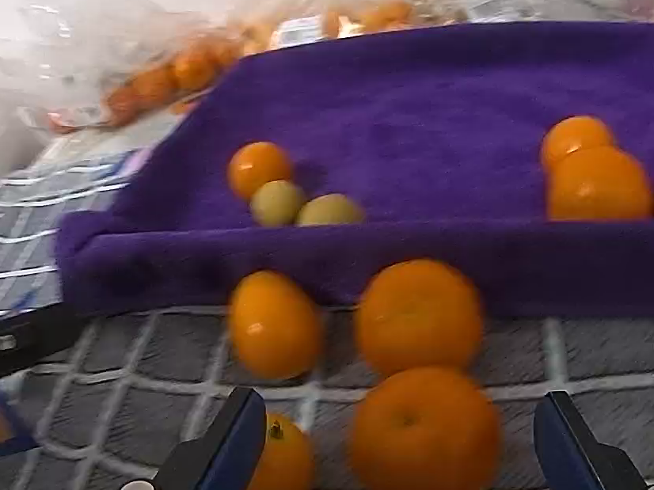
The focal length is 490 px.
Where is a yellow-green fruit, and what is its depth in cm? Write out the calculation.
Location: (327, 210)
Endpoints: (301, 210), (360, 208)
Apparent size = √((360 − 301)² + (210 − 208)²) = 59 px
True size ≈ 2.4 cm
Distance from the camera = focal length × true size ÷ apparent size = 490 × 2.4 ÷ 59 = 19.9 cm
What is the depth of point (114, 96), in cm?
36.3
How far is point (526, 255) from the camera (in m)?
0.154
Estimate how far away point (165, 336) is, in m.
0.193
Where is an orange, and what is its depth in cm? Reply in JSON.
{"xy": [423, 438], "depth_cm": 11.6}
